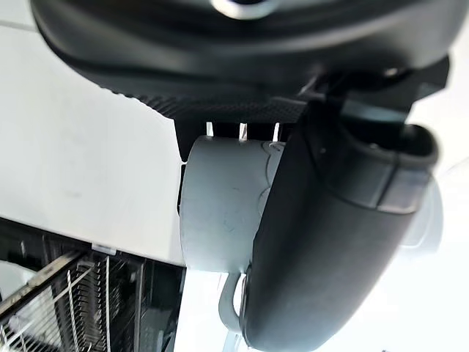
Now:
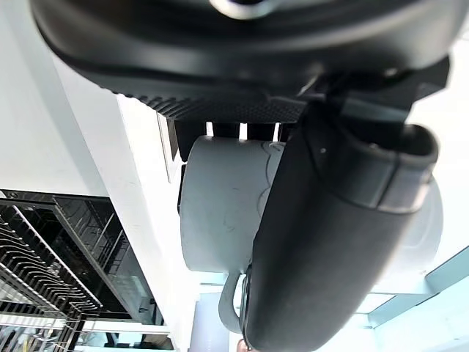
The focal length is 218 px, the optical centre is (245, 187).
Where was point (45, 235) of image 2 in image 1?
[112, 285]
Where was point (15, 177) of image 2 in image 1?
[129, 243]
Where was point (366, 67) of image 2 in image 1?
on the gripper
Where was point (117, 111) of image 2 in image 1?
hidden
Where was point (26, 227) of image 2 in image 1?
[104, 276]
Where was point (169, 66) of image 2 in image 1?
on the gripper
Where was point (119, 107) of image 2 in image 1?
hidden
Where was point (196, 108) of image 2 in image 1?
on the gripper
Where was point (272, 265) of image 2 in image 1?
on the gripper
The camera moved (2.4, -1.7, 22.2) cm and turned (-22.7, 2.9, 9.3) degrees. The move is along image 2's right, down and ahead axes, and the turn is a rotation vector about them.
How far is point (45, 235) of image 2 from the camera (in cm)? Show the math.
Same point in image 1: (112, 285)
Lens distortion: small
Without the rotation = (112, 285) rotated by (22.7, -2.9, -9.3) degrees = (121, 213)
Shift in x = 121 - 45 = 76 px
Pixels from centre = 121 - 245 = -124 px
Depth = (focal length * move right - pixels from centre * move ahead) / shift = (218 * 2.4 - (-124) * 22.2) / 76 = (523.2 - (-2752.8)) / 76 = 3276 / 76 = 43.1 cm
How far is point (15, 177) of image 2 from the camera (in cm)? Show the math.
Same point in image 1: (129, 243)
Lens distortion: small
Without the rotation = (129, 243) rotated by (22.7, -2.9, -9.3) degrees = (123, 175)
Shift in x = 123 - 15 = 108 px
Pixels from centre = 123 - 245 = -122 px
Depth = (focal length * move right - pixels from centre * move ahead) / shift = (218 * 2.4 - (-122) * 22.2) / 108 = (523.2 - (-2708.4)) / 108 = 3231.6 / 108 = 29.9 cm
